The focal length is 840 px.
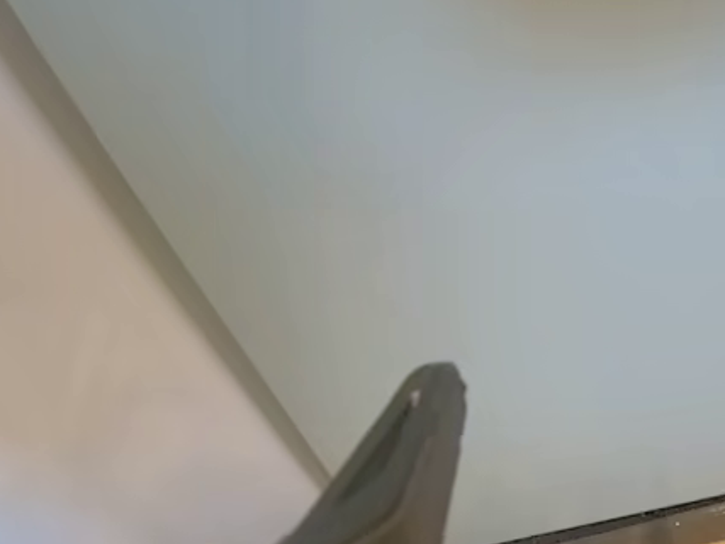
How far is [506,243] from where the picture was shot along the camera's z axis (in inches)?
12.60

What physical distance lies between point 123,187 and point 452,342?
13.5 centimetres

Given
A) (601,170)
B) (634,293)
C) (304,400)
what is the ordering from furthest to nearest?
(304,400)
(634,293)
(601,170)

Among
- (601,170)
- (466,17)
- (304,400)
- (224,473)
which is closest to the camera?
(466,17)

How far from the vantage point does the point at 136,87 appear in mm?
295

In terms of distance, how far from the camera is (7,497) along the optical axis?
0.449 meters

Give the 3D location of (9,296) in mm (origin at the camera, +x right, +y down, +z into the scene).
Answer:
(-126, 10, 361)

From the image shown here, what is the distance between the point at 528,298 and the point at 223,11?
6.00 inches

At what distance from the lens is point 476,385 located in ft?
1.226

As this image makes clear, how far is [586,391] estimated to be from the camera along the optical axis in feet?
1.218

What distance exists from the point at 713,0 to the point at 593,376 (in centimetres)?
18.0

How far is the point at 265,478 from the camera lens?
427 millimetres

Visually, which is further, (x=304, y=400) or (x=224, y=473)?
(x=224, y=473)

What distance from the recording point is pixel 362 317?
13.82 inches

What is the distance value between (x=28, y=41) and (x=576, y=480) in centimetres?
29.8

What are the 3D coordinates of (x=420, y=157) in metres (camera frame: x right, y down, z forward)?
(0.020, -0.040, 0.299)

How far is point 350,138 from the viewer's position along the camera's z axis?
29.7 cm

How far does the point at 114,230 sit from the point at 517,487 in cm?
22.2

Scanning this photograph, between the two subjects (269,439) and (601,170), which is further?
(269,439)

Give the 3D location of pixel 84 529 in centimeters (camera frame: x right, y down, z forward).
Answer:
(-13.1, 12.7, 46.5)

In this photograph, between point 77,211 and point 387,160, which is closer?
point 387,160

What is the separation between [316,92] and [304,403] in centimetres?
15.5

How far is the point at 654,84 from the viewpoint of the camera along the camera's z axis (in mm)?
268
